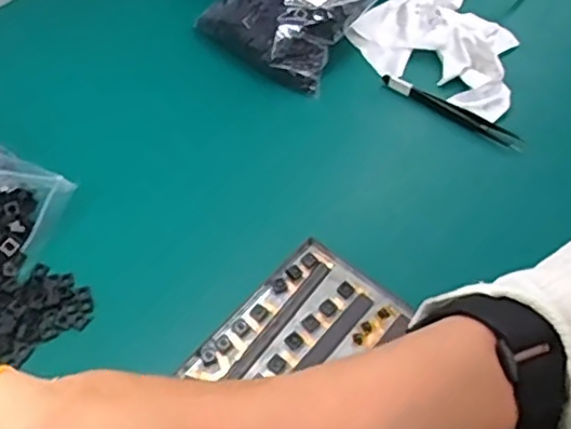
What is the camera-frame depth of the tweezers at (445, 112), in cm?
54.6
